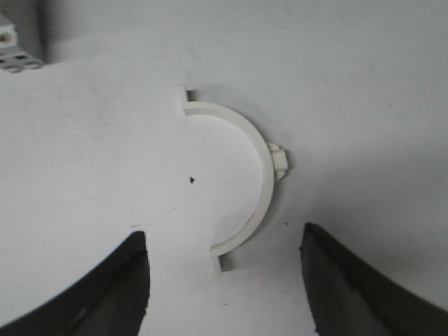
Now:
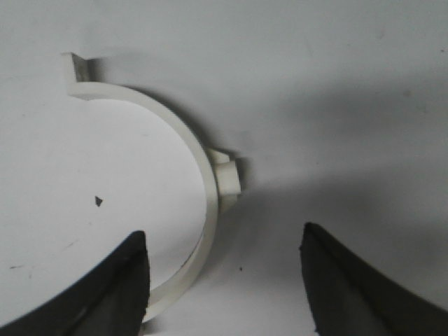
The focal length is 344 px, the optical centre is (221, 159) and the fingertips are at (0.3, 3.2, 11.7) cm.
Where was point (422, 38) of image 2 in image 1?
[398, 72]
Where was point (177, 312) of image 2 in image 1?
[244, 254]
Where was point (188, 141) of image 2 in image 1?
[254, 138]
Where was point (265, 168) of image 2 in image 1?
[302, 155]
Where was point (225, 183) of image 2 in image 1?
[278, 162]
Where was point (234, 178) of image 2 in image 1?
[284, 159]
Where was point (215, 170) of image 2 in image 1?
[272, 154]
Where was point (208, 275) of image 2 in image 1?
[264, 228]
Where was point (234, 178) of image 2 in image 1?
[283, 159]
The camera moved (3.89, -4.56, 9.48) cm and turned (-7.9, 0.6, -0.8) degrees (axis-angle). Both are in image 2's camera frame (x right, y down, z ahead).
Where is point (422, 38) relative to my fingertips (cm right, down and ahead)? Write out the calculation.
Match in image 1: (398, 72)
Lens distortion: small, but there's too little parallax to triangulate reliably
Depth ≈ 18.6 cm
Right of the camera ≈ 10.7 cm
Down from the camera ≈ -6.5 cm
From the fingertips = (right, down, depth) − fingertips = (10.7, -6.5, 18.6) − (0.3, 3.2, 11.7) = (10.4, -9.7, 6.9) cm
Between the fingers? no
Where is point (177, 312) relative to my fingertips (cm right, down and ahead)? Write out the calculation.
Match in image 1: (244, 254)
Lens distortion: small
Without the rotation = (244, 254) rotated by (7.9, -0.6, 0.8) degrees = (239, 205)
Disparity in y = 205 − 312 = -107 px
Pixels from centre = 205 − 159 = 46 px
Depth = (focal length × move down − pixels from centre × move ahead) ÷ disparity = (344 × (-4.56) − 46 × 9.48) ÷ (-107) = (-1568.64 − 436.08) ÷ (-107) = -2004.72 ÷ (-107) = 18.7 cm
Right of the camera = (x − centre x) × depth ÷ focal length = (177 − 221) × 18.7 ÷ 344 = -2.4 cm
Down from the camera = (y − centre y) × depth ÷ focal length = (312 − 159) × 18.7 ÷ 344 = 8.3 cm
From the fingertips = (right, down, depth) − fingertips = (-2.4, 8.3, 18.7) − (0.3, 3.2, 11.7) = (-2.7, 5.1, 7.0) cm
Between the fingers? no
